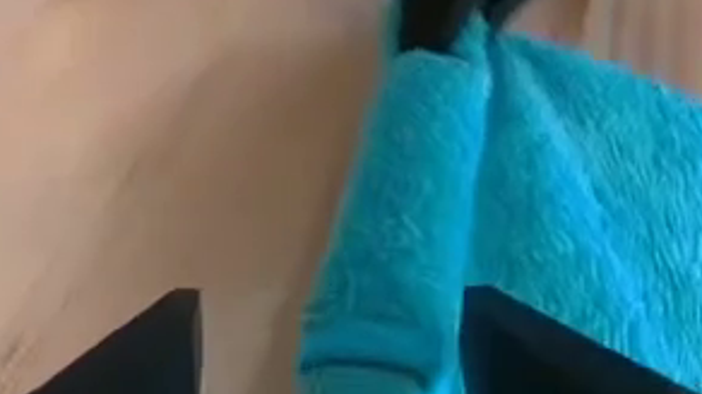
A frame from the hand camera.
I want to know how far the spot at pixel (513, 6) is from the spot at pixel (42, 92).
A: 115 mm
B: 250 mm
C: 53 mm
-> A
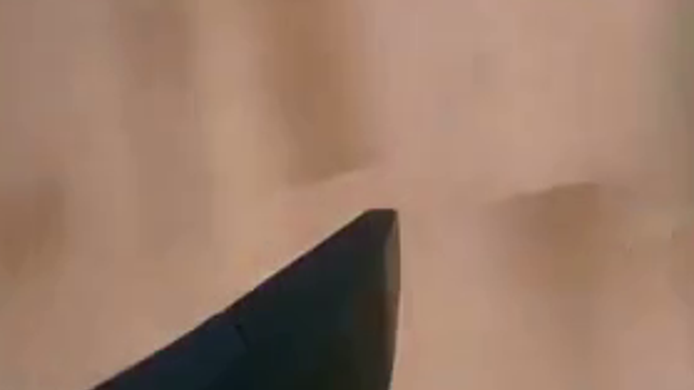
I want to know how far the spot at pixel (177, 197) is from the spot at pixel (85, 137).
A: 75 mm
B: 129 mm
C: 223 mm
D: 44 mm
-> D
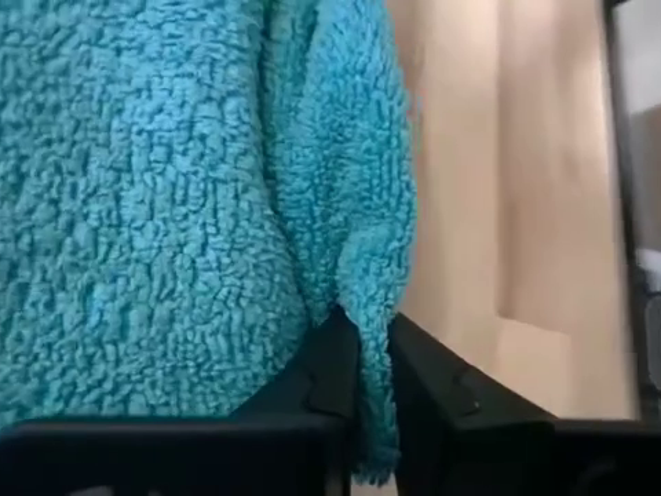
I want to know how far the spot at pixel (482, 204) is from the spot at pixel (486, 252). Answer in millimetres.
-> 16 mm.
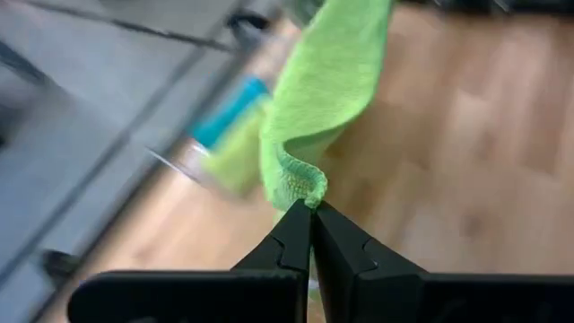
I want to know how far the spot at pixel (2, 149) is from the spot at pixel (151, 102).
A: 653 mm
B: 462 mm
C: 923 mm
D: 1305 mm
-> D
